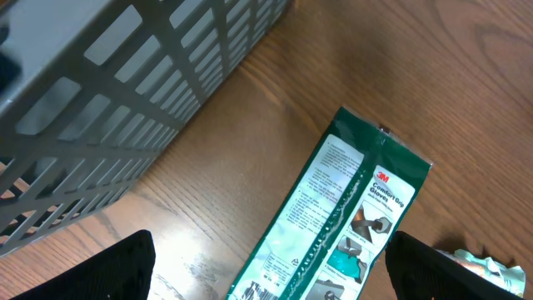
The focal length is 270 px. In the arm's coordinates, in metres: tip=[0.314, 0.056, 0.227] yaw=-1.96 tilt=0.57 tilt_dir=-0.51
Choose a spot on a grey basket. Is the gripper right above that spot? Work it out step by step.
Grey basket: at (97, 107)
Spot straight below the gripper: (251, 199)
Offset right in the picture ≈ -0.077 m
Offset up in the picture ≈ 0.055 m
Picture right, in the arm's axes = (cos(yaw), sin(yaw)) = (cos(-1.96), sin(-1.96)) = (-0.379, -0.925)
Picture up, in the arm's axes = (-sin(yaw), cos(yaw)) = (0.925, -0.379)
Move = offset right * picture right + offset up * picture up = -0.077 * (-0.379, -0.925) + 0.055 * (0.925, -0.379) = (0.080, 0.050) m
Target = tip + move = (0.314, 0.056) + (0.080, 0.050) = (0.394, 0.106) m
Length of the move = sqrt(0.080^2 + 0.050^2) = 0.094 m
Lined up (within 0.02 m)? 0.094 >= 0.02, so no
